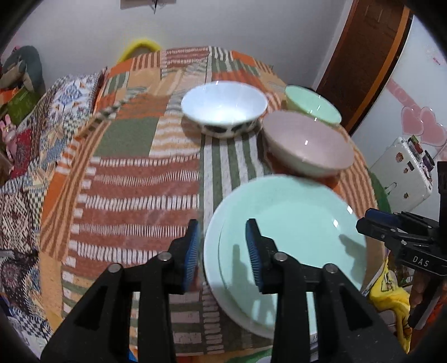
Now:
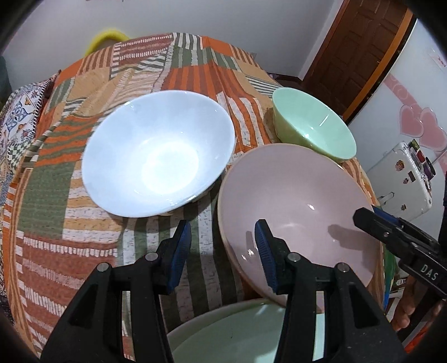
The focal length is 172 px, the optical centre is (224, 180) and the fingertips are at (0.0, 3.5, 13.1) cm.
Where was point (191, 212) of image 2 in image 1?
[245, 137]
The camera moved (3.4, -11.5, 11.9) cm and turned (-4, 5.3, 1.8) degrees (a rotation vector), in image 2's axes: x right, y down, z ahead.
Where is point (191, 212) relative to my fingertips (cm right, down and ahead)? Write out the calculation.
Same point in image 1: (245, 137)
Lens distortion: small
Without the rotation = (245, 137) rotated by (4, -5.3, -1.8) degrees = (228, 124)
Disparity in y = 124 - 212 = -88 px
Pixels from centre = 124 - 180 = -56 px
Depth = (focal length × move down - pixels from centre × move ahead) / disparity = (172 × (-11.5) - (-56) × 11.9) / (-88) = (-1978 - (-666.4)) / (-88) = -1311.6 / (-88) = 14.9 cm
Right of the camera = (x - centre x) × depth / focal length = (191 - 224) × 14.9 / 172 = -2.9 cm
Down from the camera = (y - centre y) × depth / focal length = (212 - 180) × 14.9 / 172 = 2.8 cm
Offset = (right, down, depth) - fingertips = (-2.9, 2.8, 14.9) - (0.0, 3.5, 13.1) = (-2.9, -0.7, 1.8) cm
Between the fingers? no
